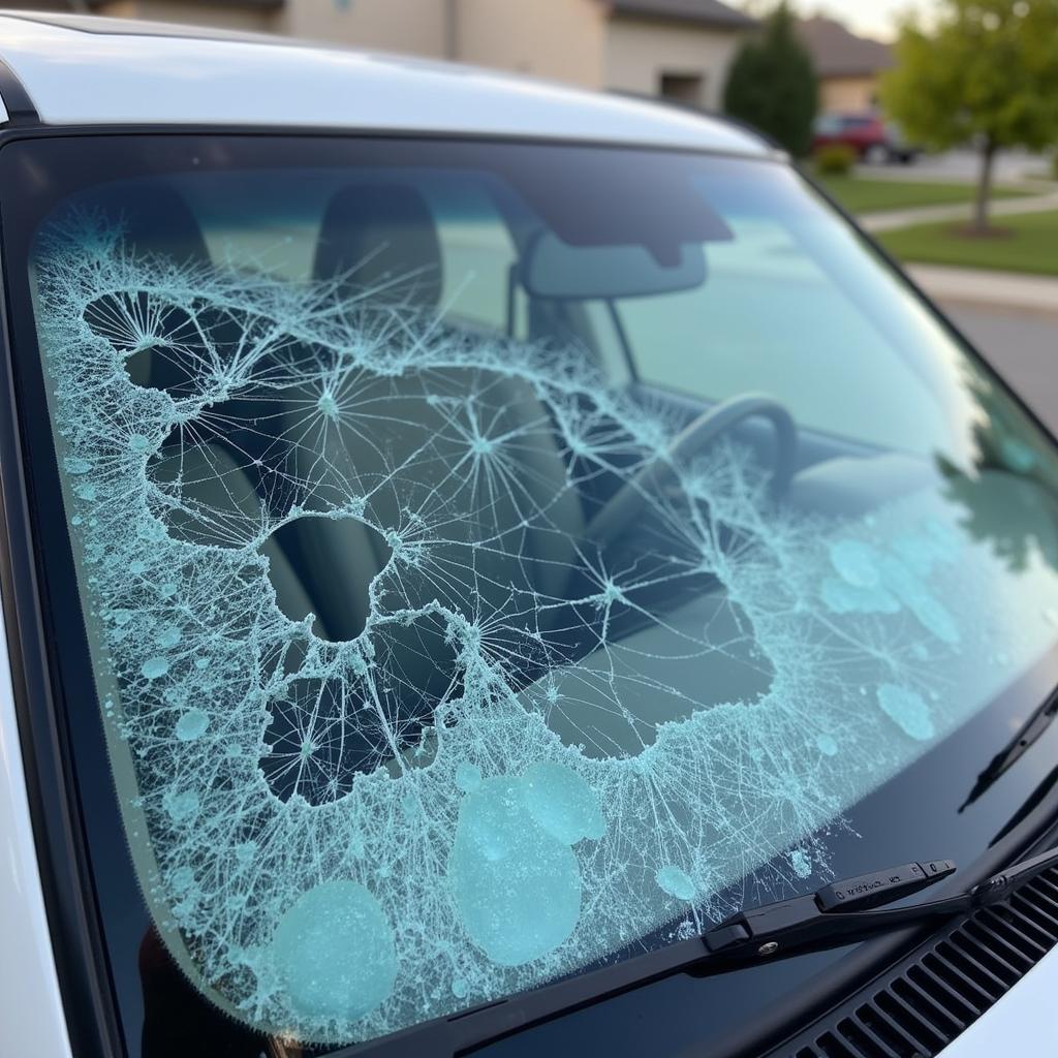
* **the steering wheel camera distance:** 2.4 meters
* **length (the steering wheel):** 0.3 meters
